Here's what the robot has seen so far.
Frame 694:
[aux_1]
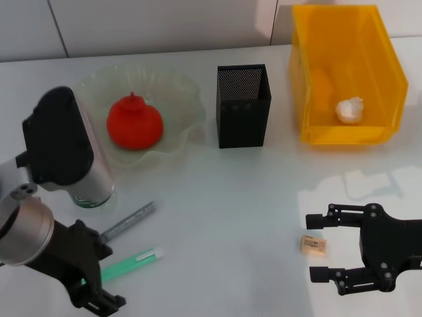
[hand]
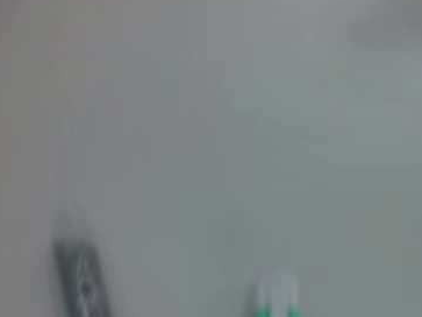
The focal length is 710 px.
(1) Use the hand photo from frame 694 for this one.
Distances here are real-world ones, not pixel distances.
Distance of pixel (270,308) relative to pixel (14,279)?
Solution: about 9.7 cm
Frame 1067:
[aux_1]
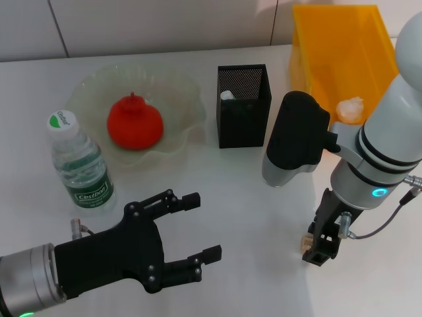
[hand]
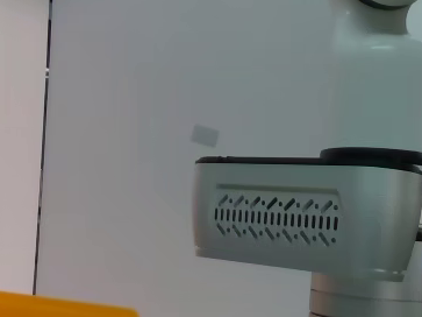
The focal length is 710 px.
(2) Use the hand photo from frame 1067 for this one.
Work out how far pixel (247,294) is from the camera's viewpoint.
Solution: about 79.0 cm
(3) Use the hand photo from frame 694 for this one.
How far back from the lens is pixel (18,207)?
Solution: about 28.2 cm
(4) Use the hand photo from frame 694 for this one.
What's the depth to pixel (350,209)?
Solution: about 28.7 cm
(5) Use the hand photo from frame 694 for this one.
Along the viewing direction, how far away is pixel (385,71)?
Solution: about 31.7 cm
